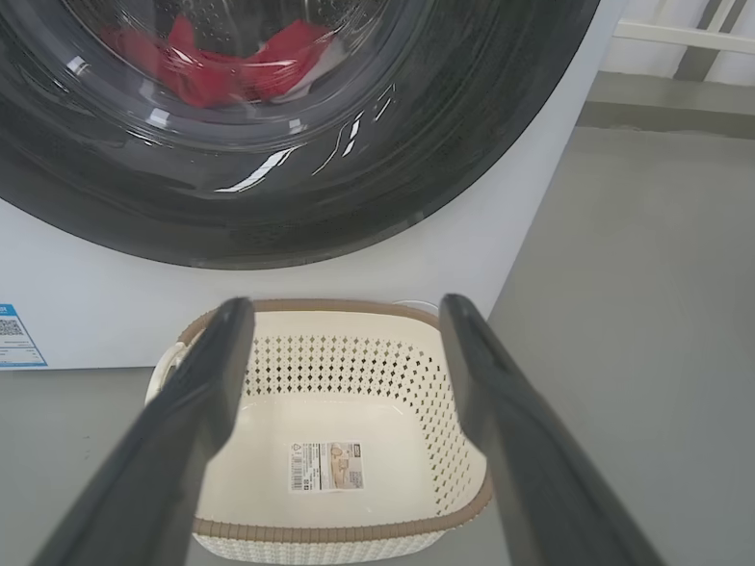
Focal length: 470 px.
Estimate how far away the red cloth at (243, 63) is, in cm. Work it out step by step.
Real size ≈ 15.8 cm
Edges: (125, 58), (312, 66)
Apparent size = sqrt((312 - 125)^2 + (66 - 58)^2) = 187 px
Depth = focal length * real size / apparent size = 470 * 15.8 / 187 = 39.7 cm
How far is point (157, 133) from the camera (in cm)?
37.0
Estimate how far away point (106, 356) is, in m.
0.53
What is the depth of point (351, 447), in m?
0.51
